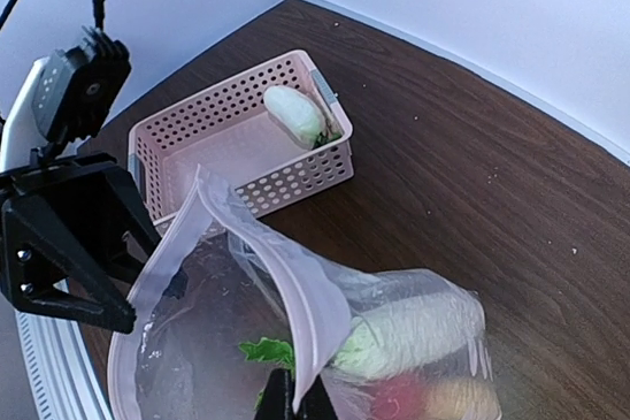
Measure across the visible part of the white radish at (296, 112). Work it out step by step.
Real size ≈ 5.2 cm
Edges: (283, 125), (311, 99)
Size in pixels = √((311 - 283)² + (125 - 99)²) = 38 px
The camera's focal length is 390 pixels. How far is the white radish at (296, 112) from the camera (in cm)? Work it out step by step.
Distance = focal length · real size / size in pixels = 390 · 5.2 / 38 = 53.4 cm
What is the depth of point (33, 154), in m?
0.177
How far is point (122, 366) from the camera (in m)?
0.160
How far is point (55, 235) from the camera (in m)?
0.152
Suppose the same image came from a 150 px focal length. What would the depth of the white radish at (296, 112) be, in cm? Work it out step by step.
Distance = focal length · real size / size in pixels = 150 · 5.2 / 38 = 20.5 cm
